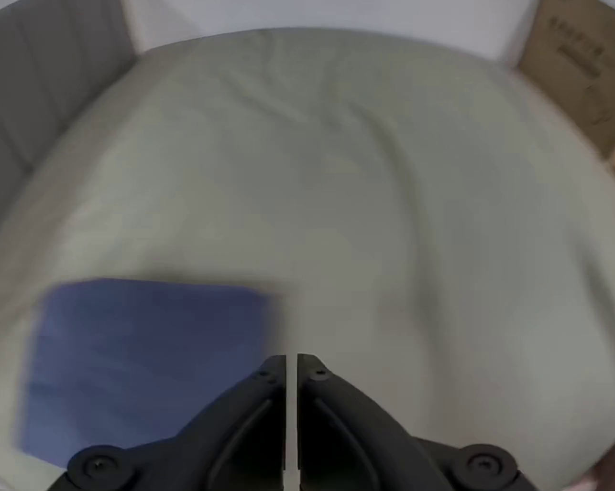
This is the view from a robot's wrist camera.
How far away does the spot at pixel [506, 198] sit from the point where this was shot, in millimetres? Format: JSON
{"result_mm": 319}
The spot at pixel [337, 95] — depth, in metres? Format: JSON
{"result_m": 0.415}
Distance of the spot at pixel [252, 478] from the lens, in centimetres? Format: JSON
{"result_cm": 6.3}
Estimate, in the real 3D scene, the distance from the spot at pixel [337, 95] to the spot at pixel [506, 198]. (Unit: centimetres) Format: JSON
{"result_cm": 31.3}
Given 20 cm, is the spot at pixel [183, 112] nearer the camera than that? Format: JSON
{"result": false}
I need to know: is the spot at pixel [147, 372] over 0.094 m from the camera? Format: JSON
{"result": true}
